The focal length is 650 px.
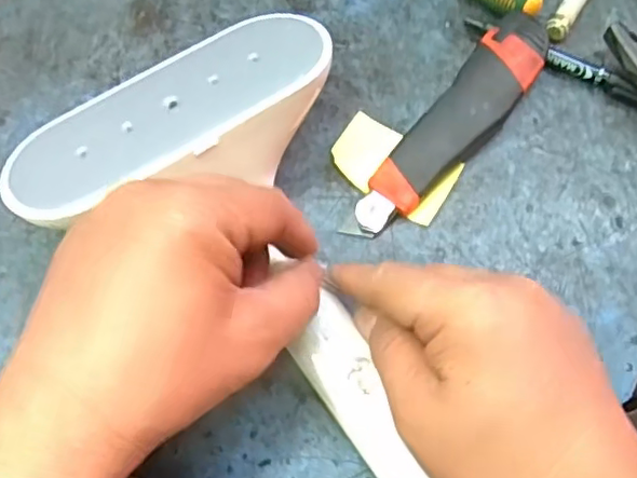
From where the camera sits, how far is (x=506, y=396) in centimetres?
23.0

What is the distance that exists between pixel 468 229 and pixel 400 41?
13.3 centimetres

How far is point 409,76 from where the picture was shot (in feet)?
1.284

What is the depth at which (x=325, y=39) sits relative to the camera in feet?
1.042

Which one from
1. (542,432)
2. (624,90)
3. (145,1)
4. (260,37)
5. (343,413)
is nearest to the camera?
(542,432)

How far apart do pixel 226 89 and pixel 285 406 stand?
15.4 centimetres

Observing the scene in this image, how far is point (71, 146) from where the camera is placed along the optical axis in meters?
0.304

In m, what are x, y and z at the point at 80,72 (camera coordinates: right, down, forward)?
(-0.144, -0.101, 0.402)

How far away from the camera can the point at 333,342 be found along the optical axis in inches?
11.73

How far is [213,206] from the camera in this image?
0.761 feet

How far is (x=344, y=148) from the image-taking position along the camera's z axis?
36.3cm

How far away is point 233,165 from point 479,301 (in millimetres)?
131

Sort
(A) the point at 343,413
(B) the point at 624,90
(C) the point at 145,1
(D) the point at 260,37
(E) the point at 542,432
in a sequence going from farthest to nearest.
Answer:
(C) the point at 145,1 > (B) the point at 624,90 > (D) the point at 260,37 > (A) the point at 343,413 > (E) the point at 542,432

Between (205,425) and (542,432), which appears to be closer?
(542,432)

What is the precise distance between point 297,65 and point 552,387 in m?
0.184

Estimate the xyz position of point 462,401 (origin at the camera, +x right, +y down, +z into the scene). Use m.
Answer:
(0.052, 0.059, 0.234)

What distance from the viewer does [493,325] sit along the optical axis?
0.783 ft

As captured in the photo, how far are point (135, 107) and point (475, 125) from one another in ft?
0.583

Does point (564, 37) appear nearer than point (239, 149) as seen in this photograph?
No

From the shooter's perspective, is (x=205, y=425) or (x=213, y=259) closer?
(x=213, y=259)

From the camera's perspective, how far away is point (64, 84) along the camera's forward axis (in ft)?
1.306

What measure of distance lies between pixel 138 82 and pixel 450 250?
7.11 inches

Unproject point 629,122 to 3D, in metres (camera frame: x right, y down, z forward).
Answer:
(0.184, -0.069, 0.377)
